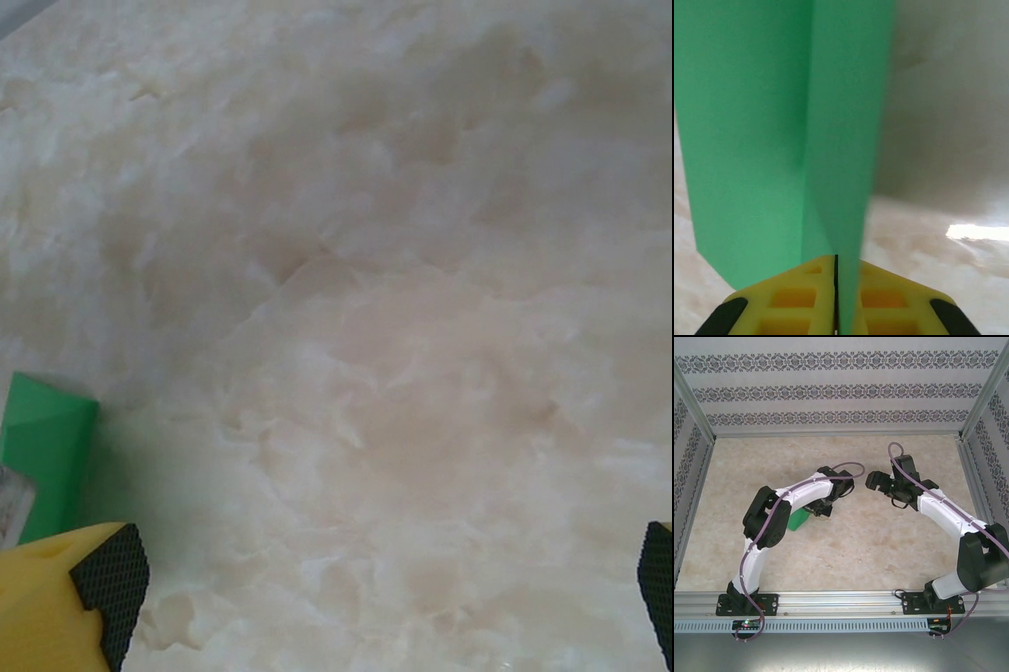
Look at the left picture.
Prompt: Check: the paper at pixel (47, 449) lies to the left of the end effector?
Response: yes

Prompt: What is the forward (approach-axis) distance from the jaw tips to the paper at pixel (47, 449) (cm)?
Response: about 18.9 centimetres

